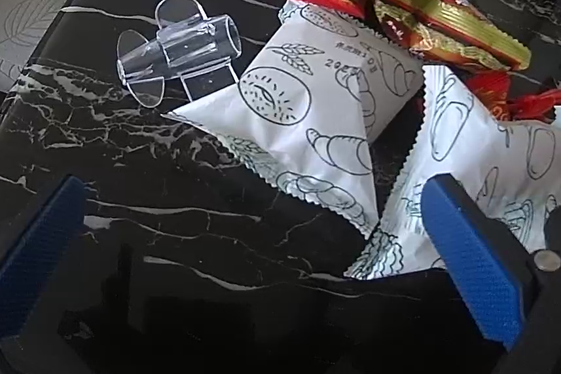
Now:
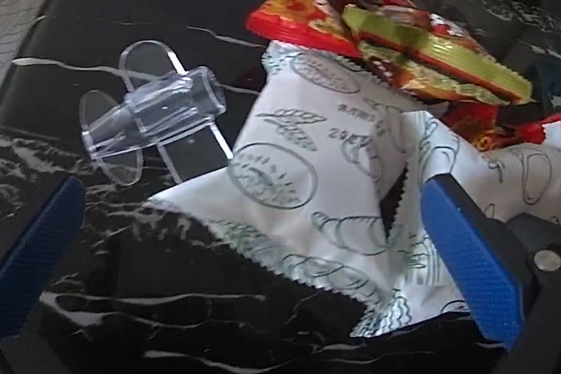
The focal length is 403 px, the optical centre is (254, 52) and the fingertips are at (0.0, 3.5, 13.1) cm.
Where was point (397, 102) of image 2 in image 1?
[398, 56]
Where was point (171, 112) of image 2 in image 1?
[194, 50]
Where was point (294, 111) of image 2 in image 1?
[298, 45]
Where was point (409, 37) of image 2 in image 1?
[419, 0]
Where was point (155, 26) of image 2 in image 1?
out of view
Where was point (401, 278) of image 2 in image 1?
[400, 224]
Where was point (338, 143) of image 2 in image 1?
[332, 71]
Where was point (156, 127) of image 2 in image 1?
[180, 61]
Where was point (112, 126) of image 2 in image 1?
[142, 59]
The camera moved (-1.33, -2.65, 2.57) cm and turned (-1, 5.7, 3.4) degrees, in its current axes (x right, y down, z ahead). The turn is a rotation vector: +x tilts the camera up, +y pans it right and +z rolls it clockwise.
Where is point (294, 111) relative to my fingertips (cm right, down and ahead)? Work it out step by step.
In image 1: (298, 45)
Lens distortion: small
Corrected for the turn = (298, 45) rotated by (1, -5.7, -3.4) degrees = (257, 37)
Disparity in y = 37 − 111 = -74 px
Pixels from centre = 37 − 52 = -15 px
Depth = (focal length × move down − pixels from centre × move ahead) / disparity = (403 × (-2.65) − (-15) × 2.57) / (-74) = (-1067.95 − (-38.55)) / (-74) = -1029.4 / (-74) = 13.9 cm
Right of the camera = (x − centre x) × depth / focal length = (294 − 254) × 13.9 / 403 = 1.4 cm
Down from the camera = (y − centre y) × depth / focal length = (111 − 52) × 13.9 / 403 = 2.0 cm
Offset = (right, down, depth) − fingertips = (1.4, 2.0, 13.9) − (0.0, 3.5, 13.1) = (1.4, -1.5, 0.8) cm
Would closing now pinch that exact spot? maybe
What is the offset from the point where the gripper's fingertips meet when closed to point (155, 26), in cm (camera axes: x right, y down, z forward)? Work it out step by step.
In image 1: out of view, so can't triangulate
Depth ≈ 20.6 cm
Right of the camera = (x − centre x) × depth / focal length = (155 − 254) × 20.6 / 403 = -5.1 cm
Down from the camera = (y − centre y) × depth / focal length = (26 − 52) × 20.6 / 403 = -1.3 cm
Offset = (right, down, depth) − fingertips = (-5.1, -1.3, 20.6) − (0.0, 3.5, 13.1) = (-5.1, -4.8, 7.5) cm
Would closing now pinch that exact spot? no
